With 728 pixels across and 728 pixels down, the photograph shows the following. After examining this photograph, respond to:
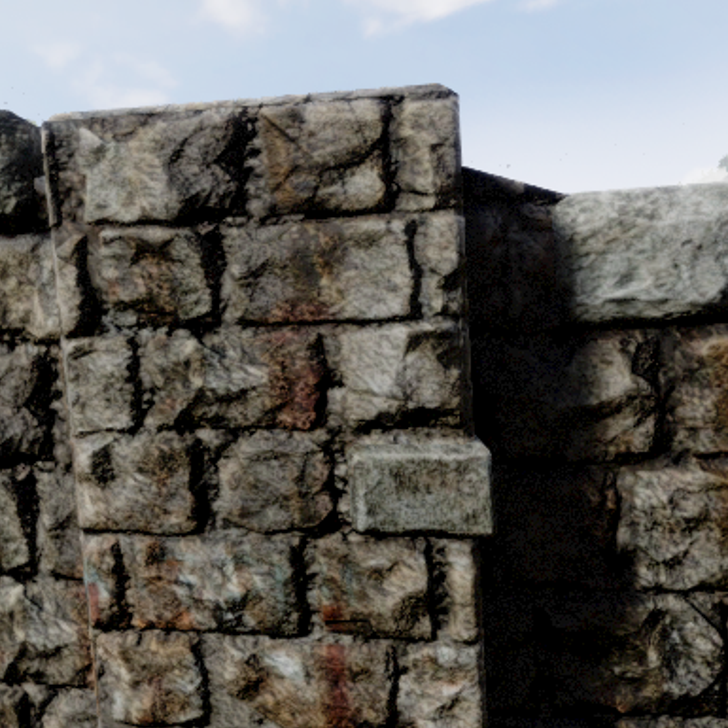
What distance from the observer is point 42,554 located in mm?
2357

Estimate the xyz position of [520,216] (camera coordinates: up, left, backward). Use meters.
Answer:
(0.52, -0.54, -2.18)

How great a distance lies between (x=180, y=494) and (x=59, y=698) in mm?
1279

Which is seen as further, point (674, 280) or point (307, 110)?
point (674, 280)

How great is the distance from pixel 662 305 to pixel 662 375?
0.25 meters

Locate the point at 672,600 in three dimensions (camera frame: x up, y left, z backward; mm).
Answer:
(-849, -1096, -2257)

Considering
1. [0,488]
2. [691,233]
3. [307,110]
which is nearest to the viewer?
[307,110]

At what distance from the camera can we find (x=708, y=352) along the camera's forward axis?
219cm

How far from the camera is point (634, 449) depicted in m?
2.22

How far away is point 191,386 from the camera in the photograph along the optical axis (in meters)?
1.87

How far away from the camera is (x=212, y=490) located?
6.21 feet

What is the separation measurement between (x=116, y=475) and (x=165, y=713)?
0.82 m

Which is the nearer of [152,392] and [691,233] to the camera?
[152,392]

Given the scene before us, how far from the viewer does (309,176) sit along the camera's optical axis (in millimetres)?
1812

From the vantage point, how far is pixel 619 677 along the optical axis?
7.49 ft

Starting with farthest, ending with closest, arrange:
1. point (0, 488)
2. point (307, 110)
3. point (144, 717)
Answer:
point (0, 488) → point (144, 717) → point (307, 110)

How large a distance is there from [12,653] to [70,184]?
1.93 m

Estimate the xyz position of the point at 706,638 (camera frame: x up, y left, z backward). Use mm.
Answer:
(-983, -1216, -2261)

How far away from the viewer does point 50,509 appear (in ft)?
7.68

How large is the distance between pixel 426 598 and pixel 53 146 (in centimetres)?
183

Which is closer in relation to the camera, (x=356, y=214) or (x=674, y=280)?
(x=356, y=214)

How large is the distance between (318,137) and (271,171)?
0.17 meters

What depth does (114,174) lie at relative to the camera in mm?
1835
